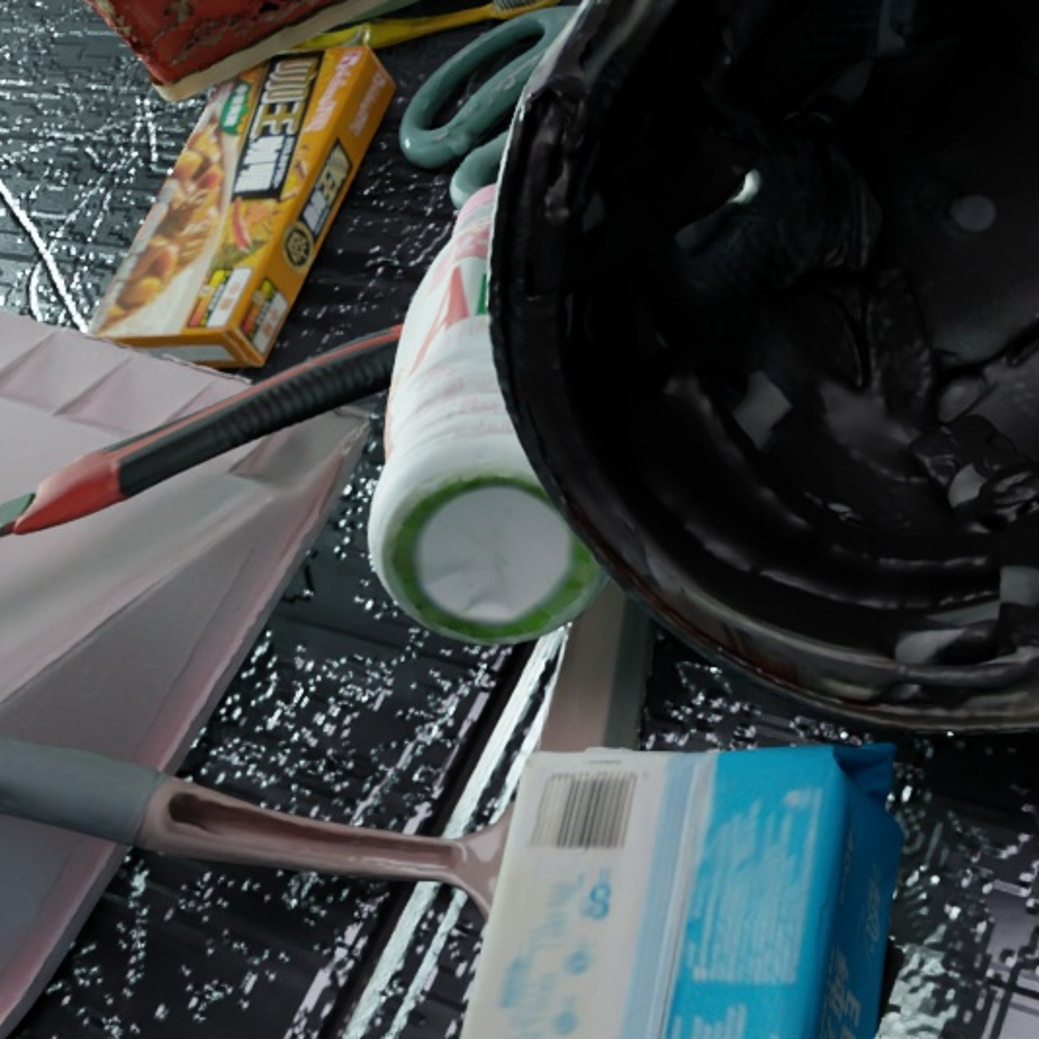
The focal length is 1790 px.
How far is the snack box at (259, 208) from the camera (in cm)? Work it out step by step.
Edge pixels: (345, 46), (186, 361)
Actual span: about 14.3 cm
Span in pixels = sqrt((345 - 186)^2 + (361 - 46)^2) = 353 px
Depth = focal length * actual span / span in pixels = 1790 * 14.3 / 353 = 72.5 cm
